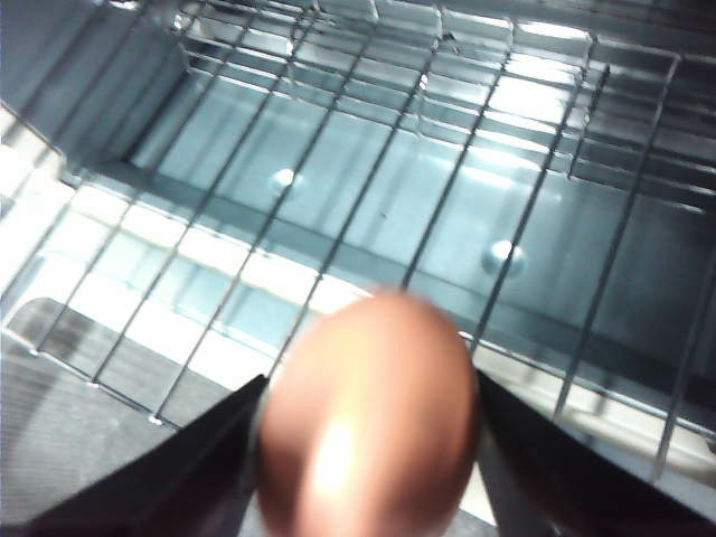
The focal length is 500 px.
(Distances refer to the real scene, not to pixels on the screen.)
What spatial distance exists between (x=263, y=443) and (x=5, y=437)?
7.62 inches

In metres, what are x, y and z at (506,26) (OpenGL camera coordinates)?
(0.061, 0.106, -0.224)

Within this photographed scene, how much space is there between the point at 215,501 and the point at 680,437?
137mm

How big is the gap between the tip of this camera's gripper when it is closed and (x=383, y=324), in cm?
2.4

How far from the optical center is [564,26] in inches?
8.50

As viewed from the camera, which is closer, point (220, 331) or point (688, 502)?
point (688, 502)

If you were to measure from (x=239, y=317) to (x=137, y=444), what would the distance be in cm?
7.2

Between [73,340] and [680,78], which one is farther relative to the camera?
[73,340]

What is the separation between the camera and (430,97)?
9.37 inches

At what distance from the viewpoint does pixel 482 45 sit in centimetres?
23.2

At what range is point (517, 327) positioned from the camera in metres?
0.190

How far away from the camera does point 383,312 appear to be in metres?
0.110

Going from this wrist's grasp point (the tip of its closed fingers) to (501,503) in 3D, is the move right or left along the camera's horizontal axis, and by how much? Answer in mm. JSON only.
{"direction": "right", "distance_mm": 25}

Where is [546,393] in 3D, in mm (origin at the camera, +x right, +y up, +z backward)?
(60, -42, -169)

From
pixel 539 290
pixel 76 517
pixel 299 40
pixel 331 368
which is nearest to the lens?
pixel 76 517

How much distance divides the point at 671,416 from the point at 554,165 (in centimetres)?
11.3

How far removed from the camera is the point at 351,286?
0.637ft

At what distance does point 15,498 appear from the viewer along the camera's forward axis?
21.2 centimetres

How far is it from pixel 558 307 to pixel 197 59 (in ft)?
0.716

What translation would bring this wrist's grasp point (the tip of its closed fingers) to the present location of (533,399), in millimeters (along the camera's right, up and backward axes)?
(54, -15, -45)

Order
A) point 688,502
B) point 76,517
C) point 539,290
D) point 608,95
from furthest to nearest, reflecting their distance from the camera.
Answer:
1. point 608,95
2. point 539,290
3. point 688,502
4. point 76,517

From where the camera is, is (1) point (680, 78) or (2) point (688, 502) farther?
(1) point (680, 78)

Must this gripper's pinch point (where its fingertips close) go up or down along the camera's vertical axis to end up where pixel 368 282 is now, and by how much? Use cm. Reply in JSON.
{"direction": "up", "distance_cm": 2.3}

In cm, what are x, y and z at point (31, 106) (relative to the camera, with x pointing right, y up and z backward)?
(-13.1, 6.3, -19.7)

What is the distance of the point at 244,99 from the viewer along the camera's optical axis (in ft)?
0.853

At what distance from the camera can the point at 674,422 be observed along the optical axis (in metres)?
0.145

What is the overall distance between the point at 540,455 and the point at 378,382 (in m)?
0.031
